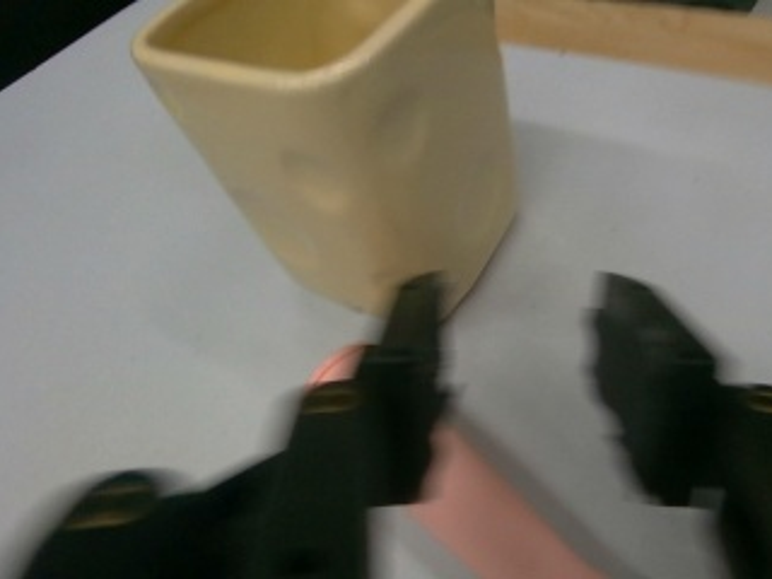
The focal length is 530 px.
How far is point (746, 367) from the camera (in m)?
0.17
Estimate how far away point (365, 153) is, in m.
0.13
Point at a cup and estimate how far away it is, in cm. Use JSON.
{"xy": [334, 97], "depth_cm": 11.7}
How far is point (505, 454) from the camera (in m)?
0.17
